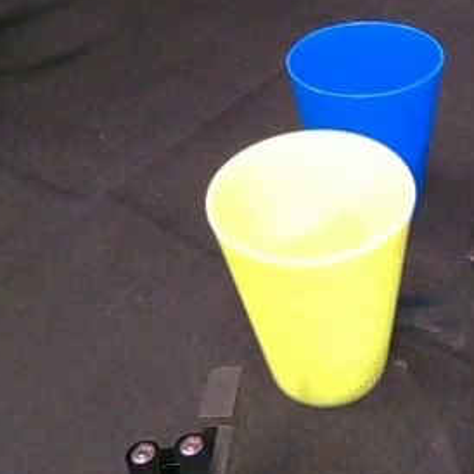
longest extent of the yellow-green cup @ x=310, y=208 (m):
0.091
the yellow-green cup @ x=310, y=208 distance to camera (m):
0.241
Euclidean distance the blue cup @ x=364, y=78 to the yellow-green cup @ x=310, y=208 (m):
0.096
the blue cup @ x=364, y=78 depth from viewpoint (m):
0.315
